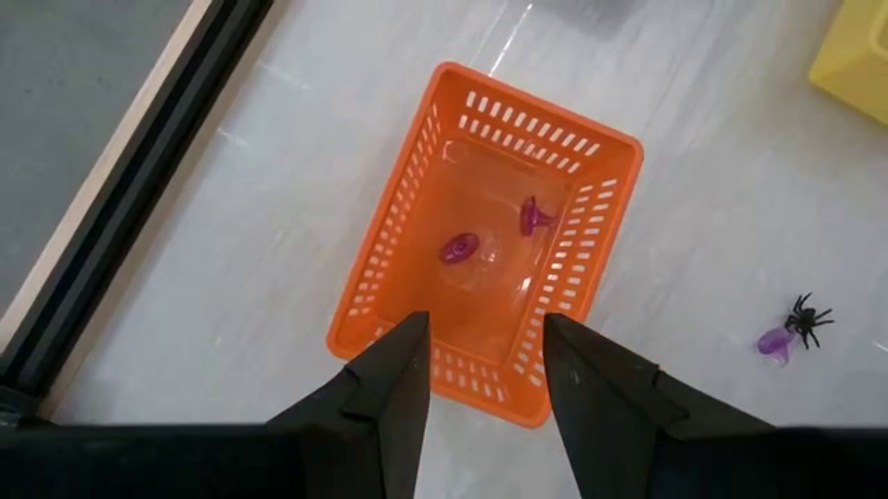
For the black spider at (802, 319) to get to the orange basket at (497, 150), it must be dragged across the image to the left.
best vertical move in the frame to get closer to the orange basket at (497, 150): up
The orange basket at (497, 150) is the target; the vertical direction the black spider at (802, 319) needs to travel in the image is up.
